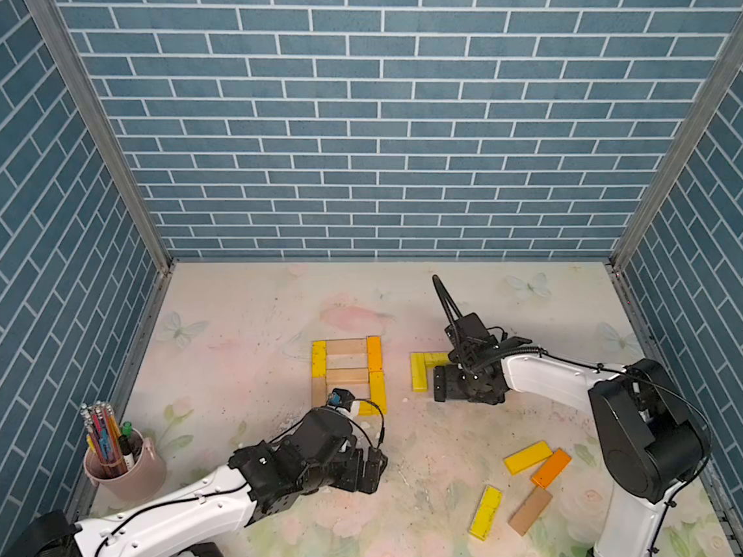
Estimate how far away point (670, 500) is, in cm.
54.5
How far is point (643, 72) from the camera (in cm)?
90.5
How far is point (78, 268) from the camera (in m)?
0.925
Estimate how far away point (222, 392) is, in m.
1.000
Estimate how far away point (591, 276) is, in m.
1.217
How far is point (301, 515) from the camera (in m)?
0.845
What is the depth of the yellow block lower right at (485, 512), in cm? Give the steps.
Opposite edges: (476, 537), (494, 486)
Physical span ≈ 9.0 cm
Apparent span = √((494 − 476)² + (537 − 486)²) = 54 px
Focal length ≈ 480 px
Depth = focal length × physical span / apparent span = 480 × 9.0 / 54 = 80.0 cm
